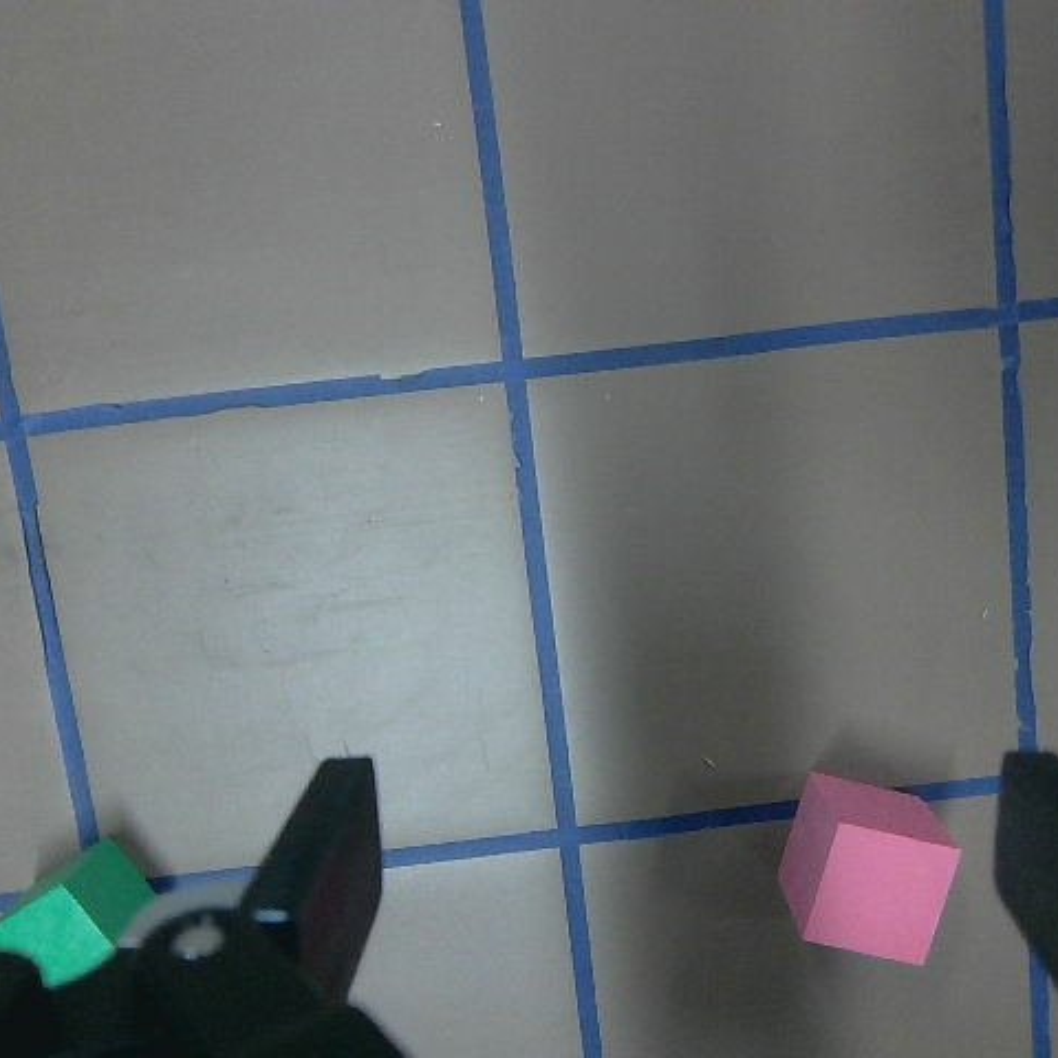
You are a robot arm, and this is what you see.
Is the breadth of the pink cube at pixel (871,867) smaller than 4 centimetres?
Nope

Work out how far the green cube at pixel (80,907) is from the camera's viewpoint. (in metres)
Approx. 0.474 metres

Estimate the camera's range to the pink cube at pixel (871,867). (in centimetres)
Approx. 47.4 centimetres

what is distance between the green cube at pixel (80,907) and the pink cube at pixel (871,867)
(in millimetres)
Approx. 365 millimetres

